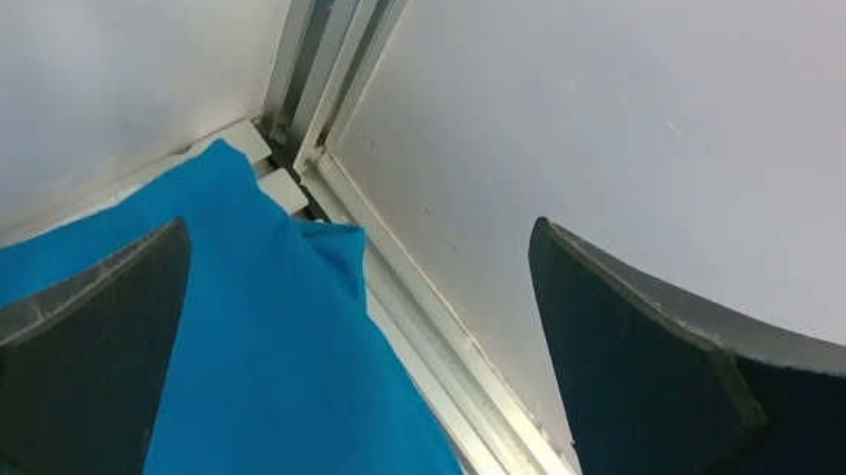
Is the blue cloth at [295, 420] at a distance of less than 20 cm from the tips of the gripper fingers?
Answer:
yes
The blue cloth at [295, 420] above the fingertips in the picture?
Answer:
no
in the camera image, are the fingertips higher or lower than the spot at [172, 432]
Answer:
higher
